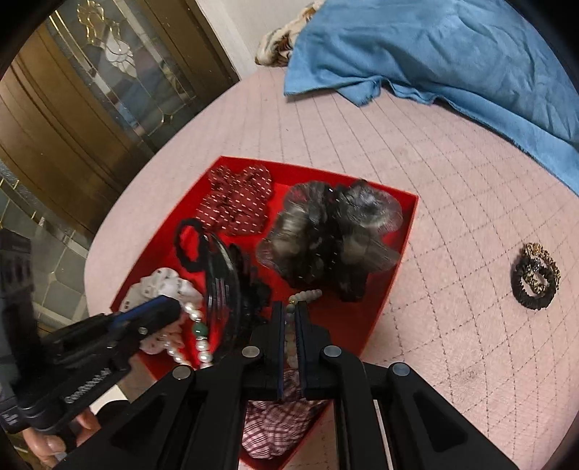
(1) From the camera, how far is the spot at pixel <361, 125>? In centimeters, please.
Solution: 26.8 cm.
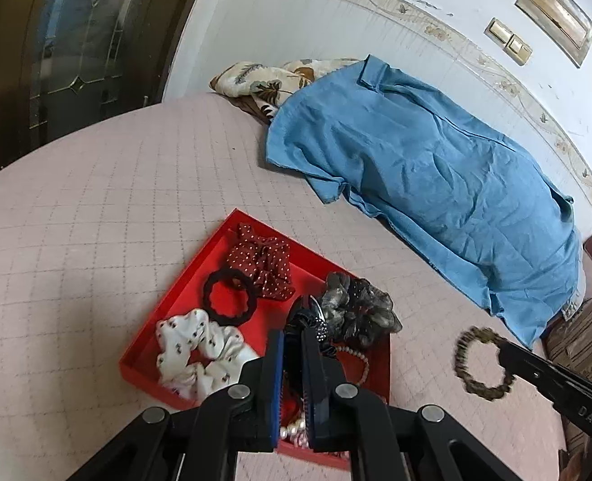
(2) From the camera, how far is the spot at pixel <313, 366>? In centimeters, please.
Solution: 8.7 cm.
